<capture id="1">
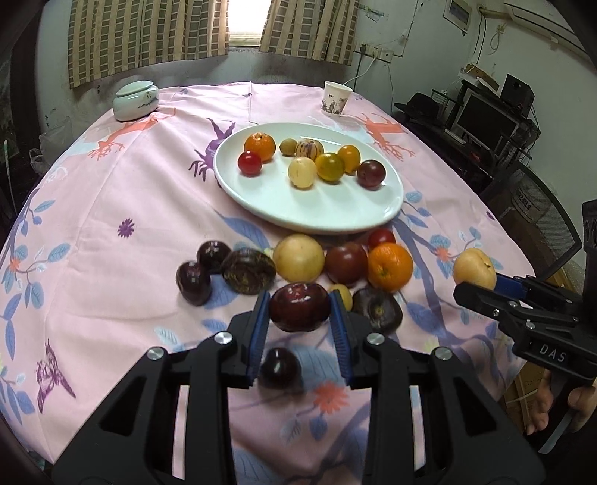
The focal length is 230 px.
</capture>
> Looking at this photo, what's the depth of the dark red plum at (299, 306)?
4.2 inches
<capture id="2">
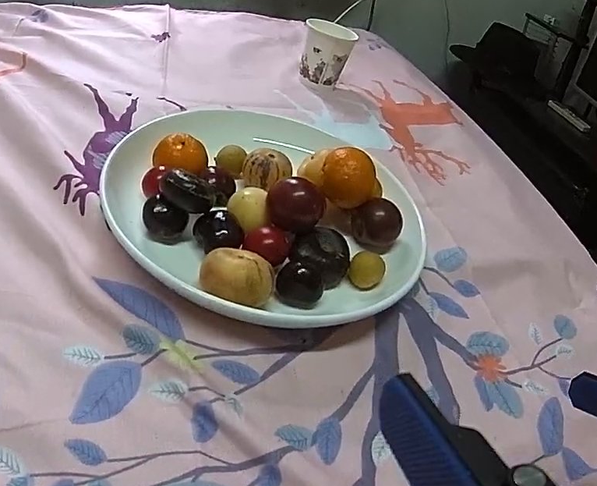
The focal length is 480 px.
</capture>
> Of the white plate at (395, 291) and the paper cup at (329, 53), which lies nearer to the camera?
the white plate
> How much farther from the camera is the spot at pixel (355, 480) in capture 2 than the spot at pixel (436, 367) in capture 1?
7.3 inches
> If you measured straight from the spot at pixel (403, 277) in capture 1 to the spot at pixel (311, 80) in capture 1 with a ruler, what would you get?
48.5 inches
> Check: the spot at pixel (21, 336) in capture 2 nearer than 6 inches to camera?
no
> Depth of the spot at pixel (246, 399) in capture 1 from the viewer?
5.0 inches
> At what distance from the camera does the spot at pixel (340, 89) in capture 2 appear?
24.7 inches
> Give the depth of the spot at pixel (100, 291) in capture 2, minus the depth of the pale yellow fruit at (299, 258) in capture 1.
3.7 inches
